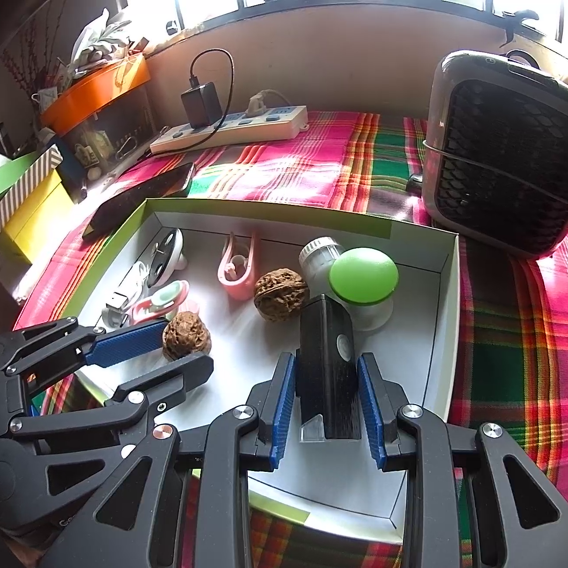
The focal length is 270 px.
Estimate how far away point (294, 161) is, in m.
0.253
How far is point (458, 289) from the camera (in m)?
0.111
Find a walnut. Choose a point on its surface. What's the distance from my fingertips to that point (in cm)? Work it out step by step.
Where the fingertips would meet: at (326, 367), depth ≈ 12.9 cm
Walnut: at (281, 294), depth ≈ 13.4 cm
Ahead = object depth − fingertip depth = 13.4 − 12.9 = 0.5 cm
Right of the fingertips ≈ -2.3 cm
Down from the fingertips ≈ -3.6 cm
Distance = √(ahead² + right² + down²) = √(0.5² + (-2.3)² + (-3.6)²) = 4.3 cm
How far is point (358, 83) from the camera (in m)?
0.340
